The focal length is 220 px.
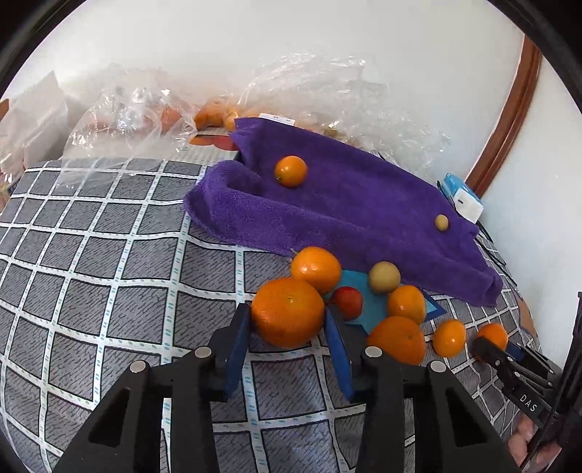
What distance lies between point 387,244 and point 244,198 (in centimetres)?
11.1

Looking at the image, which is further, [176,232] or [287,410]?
[176,232]

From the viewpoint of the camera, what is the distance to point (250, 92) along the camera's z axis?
11.51 inches

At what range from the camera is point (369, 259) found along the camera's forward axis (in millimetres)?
167

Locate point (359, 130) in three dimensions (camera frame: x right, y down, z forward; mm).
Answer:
(128, -218, 344)

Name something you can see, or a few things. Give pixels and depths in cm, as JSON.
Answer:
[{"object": "orange", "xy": [287, 312], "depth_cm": 10.3}]

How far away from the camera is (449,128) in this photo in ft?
1.317

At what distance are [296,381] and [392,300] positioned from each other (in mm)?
88

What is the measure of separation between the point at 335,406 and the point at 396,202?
280mm

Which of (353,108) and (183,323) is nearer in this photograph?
(183,323)

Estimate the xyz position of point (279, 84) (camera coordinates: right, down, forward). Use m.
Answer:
(-0.014, -0.283, 0.299)

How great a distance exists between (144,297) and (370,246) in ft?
0.517

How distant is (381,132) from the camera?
1.160ft

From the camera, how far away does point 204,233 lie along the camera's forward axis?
15.8 centimetres

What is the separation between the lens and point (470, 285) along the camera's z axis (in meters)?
0.188

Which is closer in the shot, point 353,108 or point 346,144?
point 346,144

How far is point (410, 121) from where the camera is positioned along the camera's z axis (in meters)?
0.328

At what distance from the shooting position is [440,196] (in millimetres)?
317
